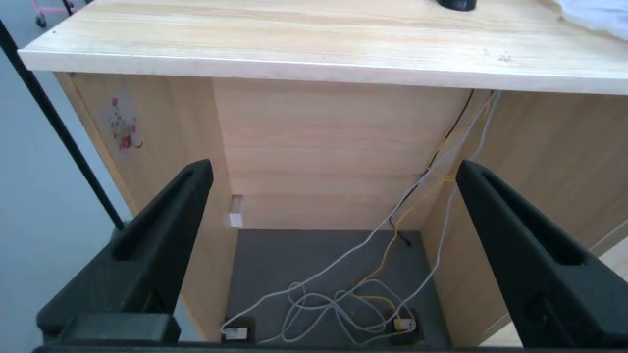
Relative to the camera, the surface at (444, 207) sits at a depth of 1.134 m.
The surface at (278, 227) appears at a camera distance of 1.287 m.
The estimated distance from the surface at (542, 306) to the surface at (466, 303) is 1.054 m.
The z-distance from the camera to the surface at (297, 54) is 0.289 m.
